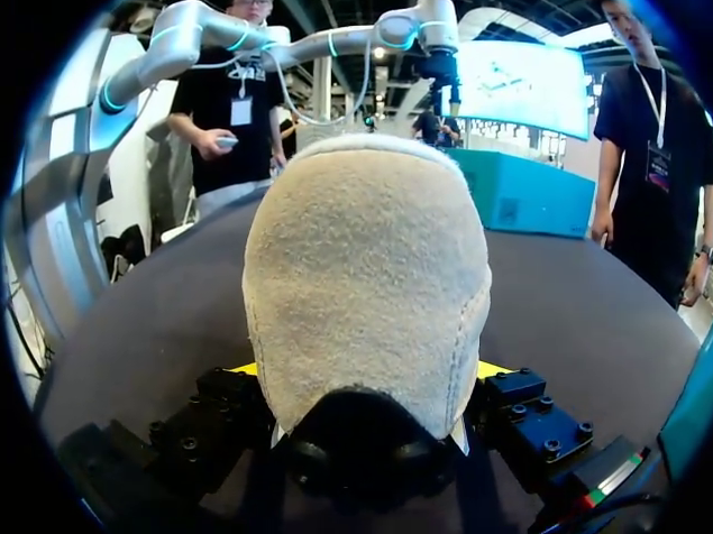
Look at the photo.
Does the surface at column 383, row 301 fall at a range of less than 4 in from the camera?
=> yes
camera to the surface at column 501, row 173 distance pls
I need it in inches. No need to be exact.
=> 13
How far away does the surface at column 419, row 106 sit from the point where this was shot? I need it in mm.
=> 4870
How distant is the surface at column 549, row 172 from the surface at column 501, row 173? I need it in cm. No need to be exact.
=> 12
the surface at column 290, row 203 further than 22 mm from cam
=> yes
